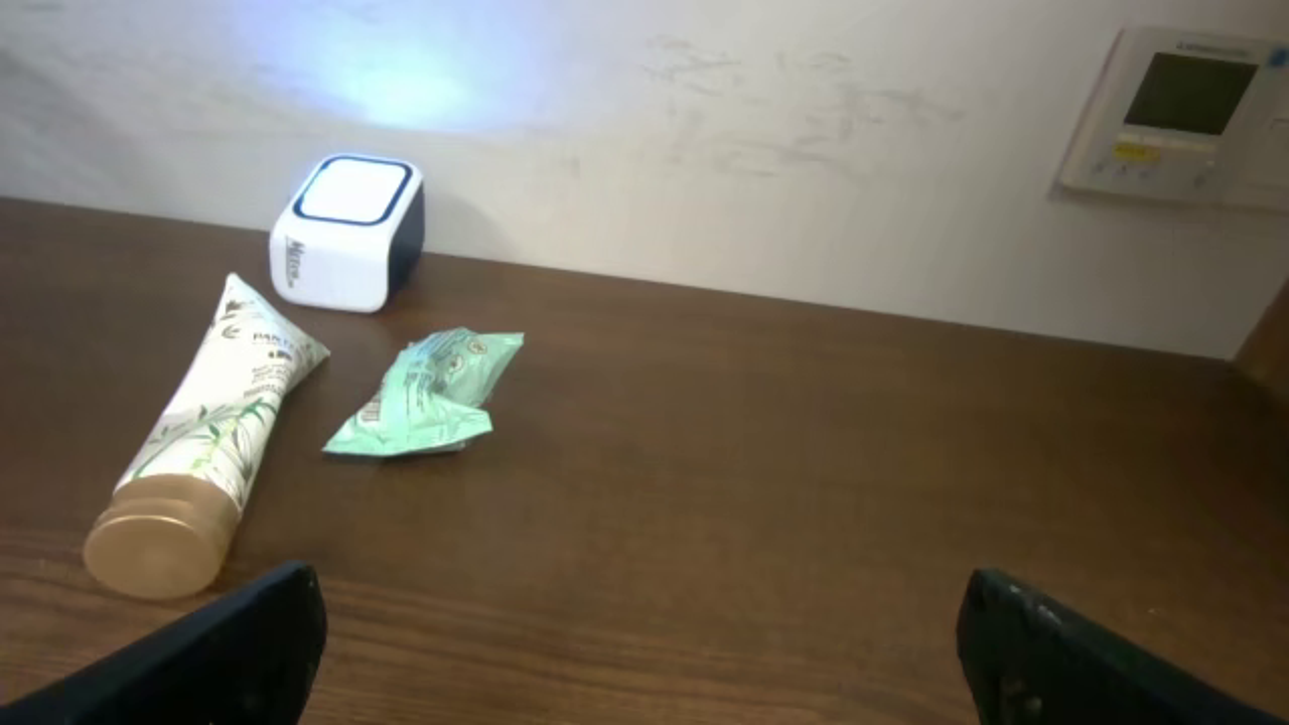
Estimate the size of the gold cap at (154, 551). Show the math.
True size: about 5.6 cm
Opposite edges: (138, 596), (182, 475)
Apparent size = sqrt((182 - 138)^2 + (596 - 475)^2) = 129 px
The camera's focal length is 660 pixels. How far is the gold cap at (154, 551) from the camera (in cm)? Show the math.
Distance = focal length * true size / apparent size = 660 * 5.6 / 129 = 28.7 cm
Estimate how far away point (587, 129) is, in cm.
56.5
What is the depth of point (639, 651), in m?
0.279
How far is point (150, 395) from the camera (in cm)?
39.0
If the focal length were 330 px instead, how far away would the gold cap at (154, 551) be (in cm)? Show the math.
Distance = focal length * true size / apparent size = 330 * 5.6 / 129 = 14.3 cm
